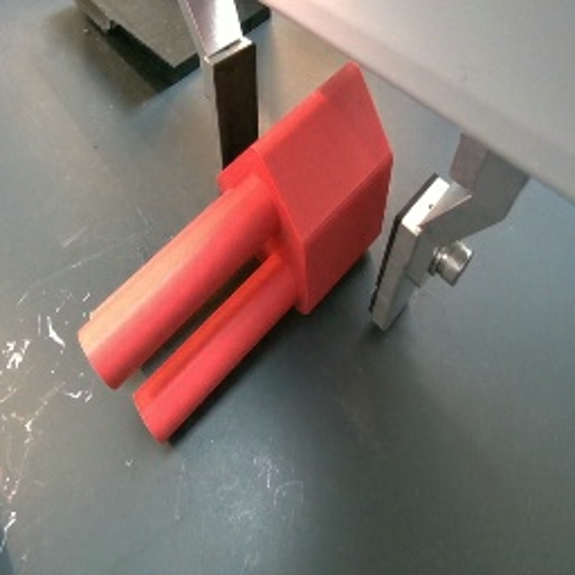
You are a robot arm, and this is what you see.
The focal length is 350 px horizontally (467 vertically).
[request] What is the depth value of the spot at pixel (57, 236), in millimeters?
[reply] That's 161 millimeters.
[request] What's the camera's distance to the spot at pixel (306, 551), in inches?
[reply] 4.1 inches from the camera.
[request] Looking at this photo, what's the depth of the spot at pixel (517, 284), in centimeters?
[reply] Roughly 13.8 centimeters.
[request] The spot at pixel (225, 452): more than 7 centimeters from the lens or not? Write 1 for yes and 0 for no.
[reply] 1
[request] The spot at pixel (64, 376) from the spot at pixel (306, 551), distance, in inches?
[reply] ~3.9 inches
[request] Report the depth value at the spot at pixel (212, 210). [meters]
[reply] Its depth is about 0.104 meters.
